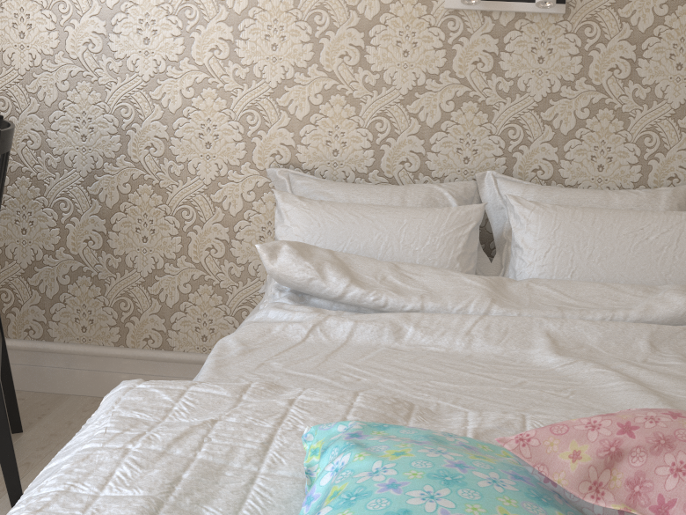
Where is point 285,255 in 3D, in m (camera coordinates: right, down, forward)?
(-0.13, -0.01, 1.72)

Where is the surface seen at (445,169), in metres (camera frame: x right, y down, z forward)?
(0.29, -0.25, 2.17)

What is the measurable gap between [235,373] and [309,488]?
56 centimetres

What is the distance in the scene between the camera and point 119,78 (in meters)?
2.23

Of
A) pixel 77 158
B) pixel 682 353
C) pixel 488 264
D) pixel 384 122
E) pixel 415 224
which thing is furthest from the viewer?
pixel 77 158

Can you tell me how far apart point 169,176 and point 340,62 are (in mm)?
602

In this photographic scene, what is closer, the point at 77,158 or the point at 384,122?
the point at 384,122

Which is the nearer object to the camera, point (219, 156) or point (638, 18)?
point (638, 18)

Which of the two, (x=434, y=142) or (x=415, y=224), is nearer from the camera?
(x=415, y=224)

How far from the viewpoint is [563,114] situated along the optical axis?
82.2 inches

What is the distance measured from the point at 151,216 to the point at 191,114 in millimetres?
324

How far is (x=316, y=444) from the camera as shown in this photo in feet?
2.98

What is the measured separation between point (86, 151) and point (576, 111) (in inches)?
55.6

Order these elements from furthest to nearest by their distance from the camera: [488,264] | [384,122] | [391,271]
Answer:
1. [384,122]
2. [488,264]
3. [391,271]

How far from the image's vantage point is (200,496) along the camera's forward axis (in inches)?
36.4

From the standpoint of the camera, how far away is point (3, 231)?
2385mm

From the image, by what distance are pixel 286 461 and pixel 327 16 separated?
1.45m

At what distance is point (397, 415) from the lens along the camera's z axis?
1.10m

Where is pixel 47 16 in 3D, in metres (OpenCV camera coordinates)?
(-0.85, -0.69, 2.22)

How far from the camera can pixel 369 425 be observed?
895mm

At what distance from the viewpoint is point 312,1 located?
83.0 inches

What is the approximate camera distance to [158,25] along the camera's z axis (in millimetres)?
2181

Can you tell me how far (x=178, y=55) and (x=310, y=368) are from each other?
1.17 metres
